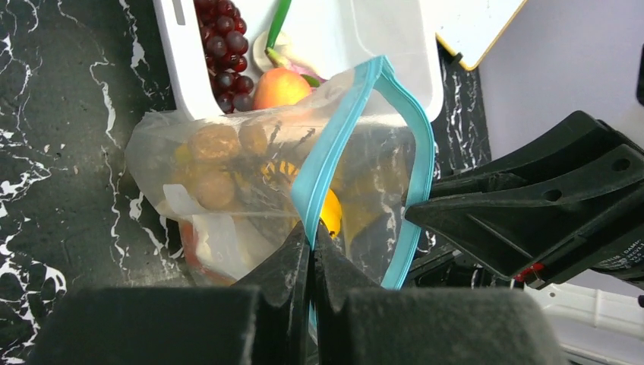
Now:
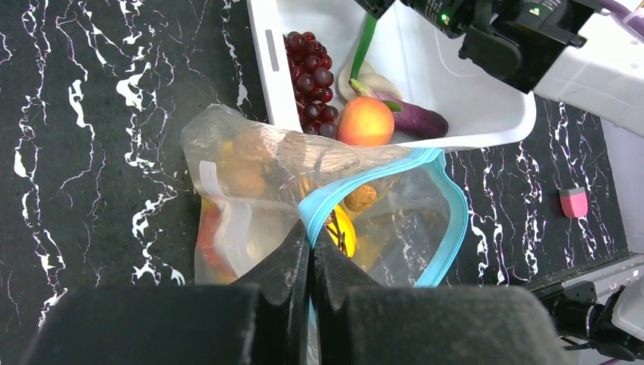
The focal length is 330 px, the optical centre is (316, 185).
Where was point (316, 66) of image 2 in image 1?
[229, 29]
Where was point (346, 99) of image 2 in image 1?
[262, 70]
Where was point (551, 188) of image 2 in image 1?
[447, 168]
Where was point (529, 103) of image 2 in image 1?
[438, 88]
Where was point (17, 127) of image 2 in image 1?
out of view
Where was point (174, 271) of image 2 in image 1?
[50, 270]
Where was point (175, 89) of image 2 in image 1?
[40, 38]
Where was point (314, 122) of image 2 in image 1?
[227, 92]
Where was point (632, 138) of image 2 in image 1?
[506, 125]
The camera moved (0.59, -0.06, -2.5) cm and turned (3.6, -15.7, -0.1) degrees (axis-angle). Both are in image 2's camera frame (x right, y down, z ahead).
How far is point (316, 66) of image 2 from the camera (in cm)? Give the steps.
Same point in image 1: (229, 29)
Lens distortion: small
Corrected for the turn = (229, 29) rotated by (-3.6, 15.7, 0.1) degrees = (323, 58)
Parallax in y = 58 - 66 = -8 px, too small to triangulate
Estimated depth ≈ 38.6 cm
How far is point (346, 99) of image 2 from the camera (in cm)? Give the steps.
Same point in image 1: (262, 70)
Lens distortion: small
Corrected for the turn = (262, 70) rotated by (-3.6, 15.7, 0.1) degrees = (353, 94)
Parallax in x = 353 - 346 = 7 px, too small to triangulate
Estimated depth ≈ 43.9 cm
